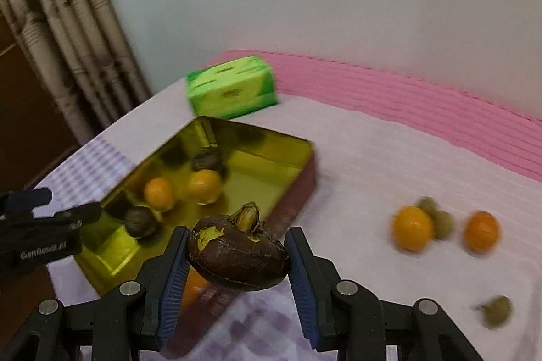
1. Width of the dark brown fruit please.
About 3.4 cm.
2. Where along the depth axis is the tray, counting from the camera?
It's 33.1 cm away.
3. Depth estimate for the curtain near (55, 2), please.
Approximately 84.5 cm.
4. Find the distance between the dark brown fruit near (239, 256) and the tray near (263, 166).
Around 23.6 cm, point to point.
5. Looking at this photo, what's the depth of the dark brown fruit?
Depth: 9.8 cm.
